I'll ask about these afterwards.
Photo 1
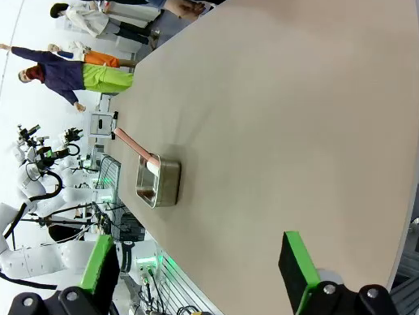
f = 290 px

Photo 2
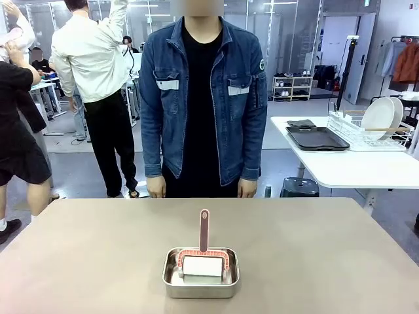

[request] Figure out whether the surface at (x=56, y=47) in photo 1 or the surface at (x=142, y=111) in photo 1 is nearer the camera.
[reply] I'd say the surface at (x=142, y=111) in photo 1.
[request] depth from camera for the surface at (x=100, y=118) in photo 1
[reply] The surface at (x=100, y=118) in photo 1 sits about 254.5 cm away.
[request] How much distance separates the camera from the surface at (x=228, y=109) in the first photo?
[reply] The surface at (x=228, y=109) in the first photo sits about 52.7 cm away.
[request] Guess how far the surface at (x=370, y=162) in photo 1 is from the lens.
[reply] The depth is 27.2 cm.
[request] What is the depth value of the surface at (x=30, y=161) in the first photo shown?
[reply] Roughly 110.0 cm.
